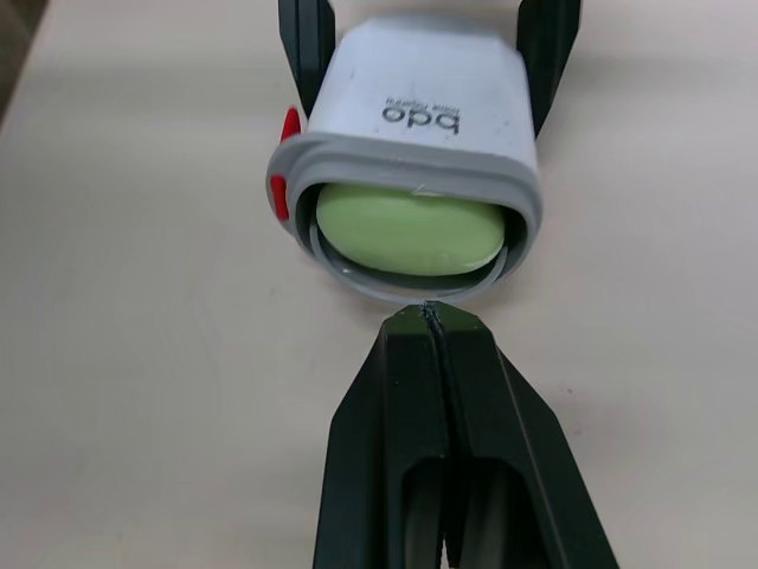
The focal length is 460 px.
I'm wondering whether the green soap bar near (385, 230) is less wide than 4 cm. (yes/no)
Yes.
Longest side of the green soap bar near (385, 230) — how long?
4.8 cm.
